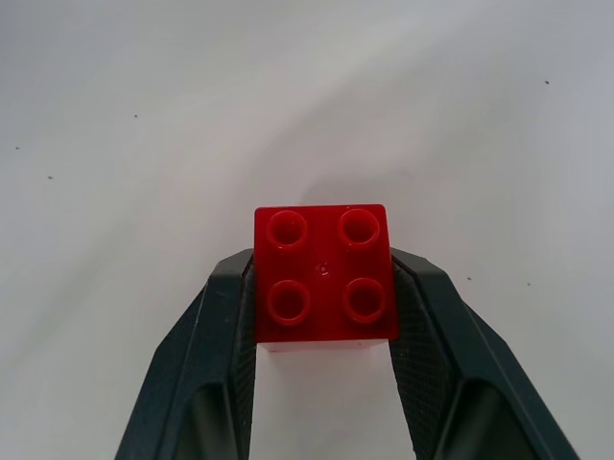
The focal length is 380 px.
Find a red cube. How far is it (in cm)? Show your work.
Location: (324, 272)
Edge pixels: (255, 275), (392, 272)
Size in pixels = √((392 - 255)² + (275 - 272)²) = 137 px
Physical size ≈ 3.0 cm
Depth = focal length × physical size / size in pixels = 380 × 3.0 / 137 = 8.3 cm
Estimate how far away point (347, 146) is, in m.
0.138
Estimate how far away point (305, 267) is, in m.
0.084
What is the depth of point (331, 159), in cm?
13.6
